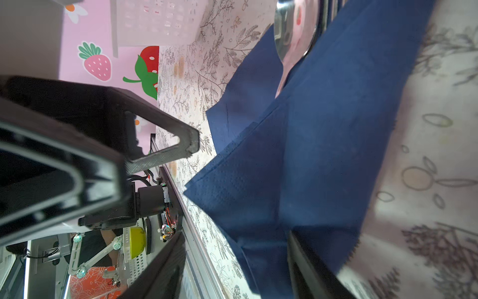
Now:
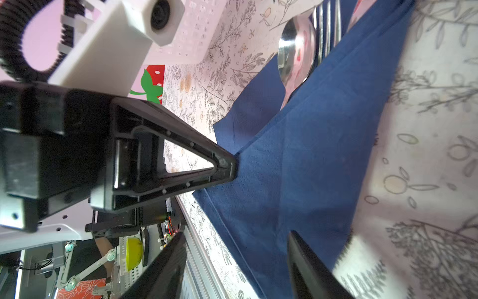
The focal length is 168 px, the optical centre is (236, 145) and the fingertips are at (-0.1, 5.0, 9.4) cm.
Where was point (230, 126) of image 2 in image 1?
[223, 112]
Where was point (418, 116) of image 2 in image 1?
[454, 90]
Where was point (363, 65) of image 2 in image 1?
[379, 27]
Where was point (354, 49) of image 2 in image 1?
[368, 7]
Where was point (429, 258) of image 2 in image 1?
[458, 270]
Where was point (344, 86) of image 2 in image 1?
[355, 54]
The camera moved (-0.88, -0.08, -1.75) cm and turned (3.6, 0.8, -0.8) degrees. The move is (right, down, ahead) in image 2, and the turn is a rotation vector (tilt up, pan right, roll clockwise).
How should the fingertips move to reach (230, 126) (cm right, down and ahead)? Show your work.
Same point in image 1: (223, 112)
Lens distortion: small
Corrected for the turn = (223, 112) rotated by (-3.6, -0.8, 0.8) degrees = (221, 123)
Parallax in x = 221 - 230 = -9 px, too small to triangulate
Estimated depth ≈ 20.8 cm
Right of the camera = (x - centre x) × depth / focal length = (230 - 236) × 20.8 / 168 = -0.7 cm
Down from the camera = (y - centre y) × depth / focal length = (126 - 145) × 20.8 / 168 = -2.4 cm
From the fingertips = (right, down, depth) - fingertips = (-0.7, -2.4, 20.8) - (-0.1, 5.0, 9.4) = (-0.6, -7.4, 11.4) cm
Would the fingertips close on that exact spot? no
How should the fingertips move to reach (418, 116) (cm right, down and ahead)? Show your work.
Same point in image 1: (454, 90)
Lens distortion: small
Corrected for the turn = (454, 90) rotated by (-3.6, -0.8, 0.8) degrees = (445, 105)
Parallax in x = 445 - 418 = 27 px
Pixels from centre = 445 - 236 = 209 px
Depth = (focal length × move right - pixels from centre × move ahead) / parallax = (168 × (-0.88) - 209 × (-1.75)) / 27 = (-147.84 - (-365.75)) / 27 = 217.91 / 27 = 8.1 cm
Right of the camera = (x - centre x) × depth / focal length = (418 - 236) × 8.1 / 168 = 8.8 cm
Down from the camera = (y - centre y) × depth / focal length = (116 - 145) × 8.1 / 168 = -1.4 cm
From the fingertips = (right, down, depth) - fingertips = (8.8, -1.4, 8.1) - (-0.1, 5.0, 9.4) = (8.9, -6.4, -1.3) cm
Would the fingertips close on that exact spot? no
